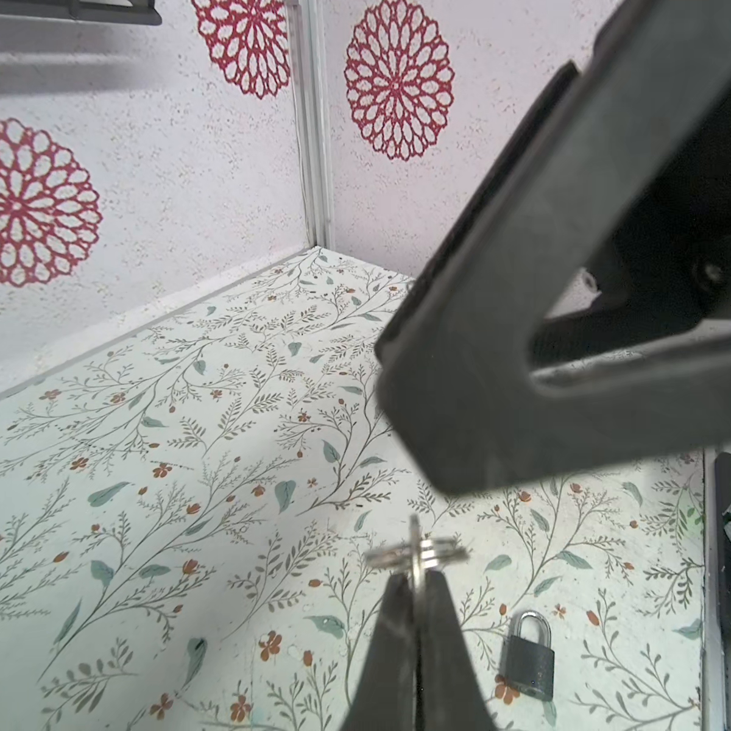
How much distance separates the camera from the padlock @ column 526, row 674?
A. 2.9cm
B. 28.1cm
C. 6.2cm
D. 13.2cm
B
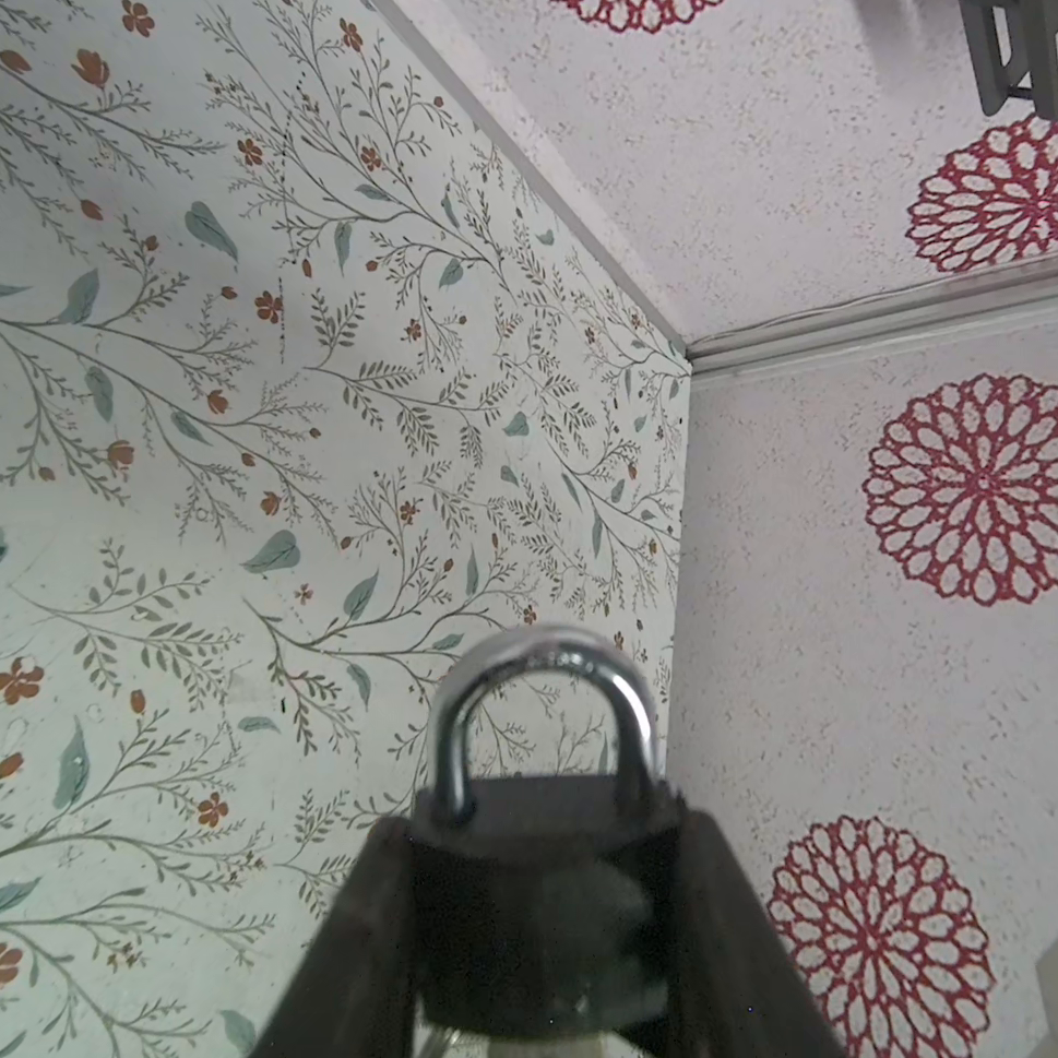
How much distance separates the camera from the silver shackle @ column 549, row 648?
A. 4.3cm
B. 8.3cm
B
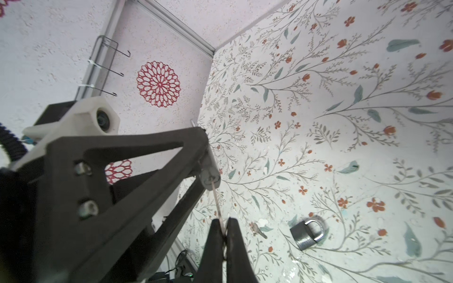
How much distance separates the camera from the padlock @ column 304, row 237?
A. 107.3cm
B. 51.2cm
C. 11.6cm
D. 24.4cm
D
